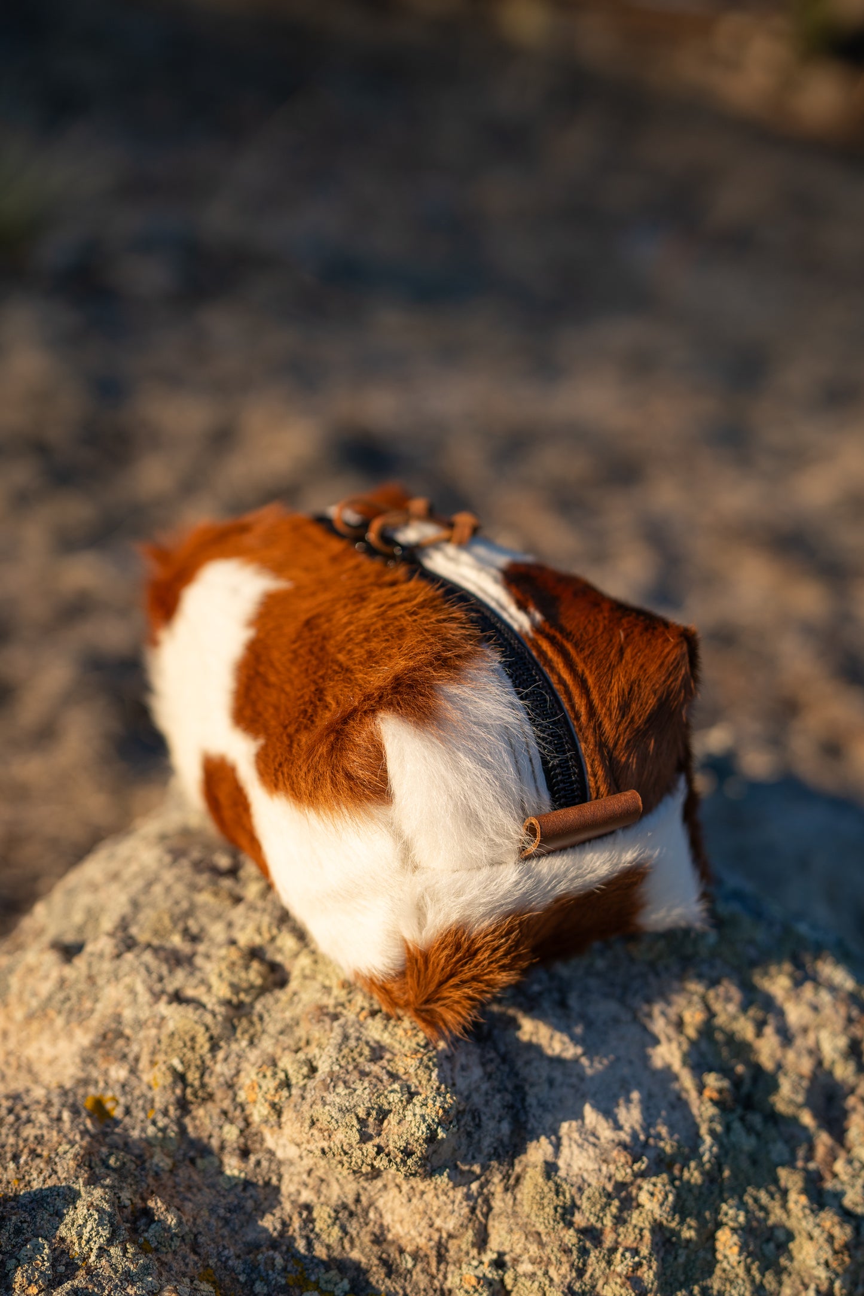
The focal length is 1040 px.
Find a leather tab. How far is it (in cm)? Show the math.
Pixel: (579, 823)
Edge pixels: (526, 841), (641, 802)
Size in the image = √((641 − 526)² + (841 − 802)²) = 121 px
Actual size ≈ 3.4 cm
Depth = focal length × actual size ÷ size in the image = 1040 × 3.4 ÷ 121 = 29.2 cm
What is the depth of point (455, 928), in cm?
28.7
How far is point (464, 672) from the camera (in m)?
0.296
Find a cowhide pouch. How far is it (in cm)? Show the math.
Pixel: (426, 743)
Edge pixels: (146, 552), (702, 922)
Size in the image = √((702 − 146)² + (922 − 552)²) = 668 px
Actual size ≈ 19.7 cm
Depth = focal length × actual size ÷ size in the image = 1040 × 19.7 ÷ 668 = 30.7 cm
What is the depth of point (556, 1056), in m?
0.323
